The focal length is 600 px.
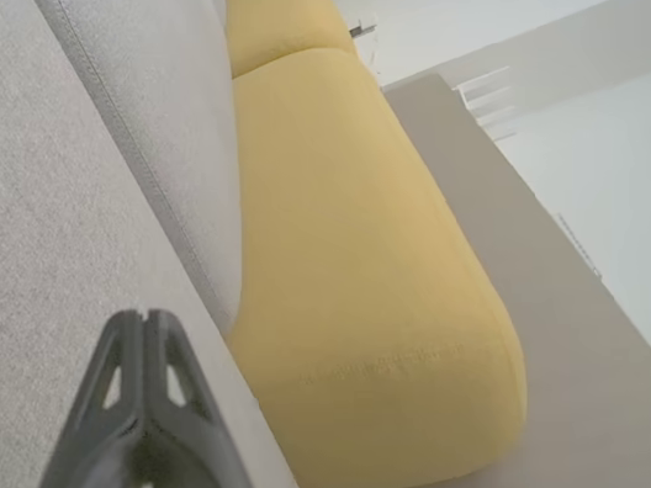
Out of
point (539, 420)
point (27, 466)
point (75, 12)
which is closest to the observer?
point (27, 466)

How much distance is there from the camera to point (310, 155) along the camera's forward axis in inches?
48.54

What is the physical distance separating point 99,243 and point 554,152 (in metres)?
1.858

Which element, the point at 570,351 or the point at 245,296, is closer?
the point at 245,296

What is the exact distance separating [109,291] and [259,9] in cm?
186.8

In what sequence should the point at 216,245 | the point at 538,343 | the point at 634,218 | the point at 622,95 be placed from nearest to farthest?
the point at 216,245 → the point at 538,343 → the point at 634,218 → the point at 622,95

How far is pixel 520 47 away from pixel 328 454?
5.108 feet

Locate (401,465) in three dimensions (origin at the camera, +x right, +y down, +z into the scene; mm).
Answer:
(106, 321, 922)

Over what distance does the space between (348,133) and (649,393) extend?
0.654m

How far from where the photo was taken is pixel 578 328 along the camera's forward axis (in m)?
1.178

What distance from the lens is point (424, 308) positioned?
0.860 m

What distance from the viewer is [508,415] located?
0.911 metres

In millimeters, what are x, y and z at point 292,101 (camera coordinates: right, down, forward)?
(-77, -327, 1442)

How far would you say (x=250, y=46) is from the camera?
1779 millimetres

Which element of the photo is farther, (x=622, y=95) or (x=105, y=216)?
(x=622, y=95)

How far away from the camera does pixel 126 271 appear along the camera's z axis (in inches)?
13.84

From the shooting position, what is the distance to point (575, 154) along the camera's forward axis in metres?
1.973

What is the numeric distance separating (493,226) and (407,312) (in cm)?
64.4

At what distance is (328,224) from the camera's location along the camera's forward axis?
1.040 meters

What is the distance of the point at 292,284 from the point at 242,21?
1.298m

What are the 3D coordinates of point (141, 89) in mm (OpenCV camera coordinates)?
(-196, -171, 643)

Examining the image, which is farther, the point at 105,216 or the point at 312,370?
the point at 312,370

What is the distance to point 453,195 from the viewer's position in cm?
155.8
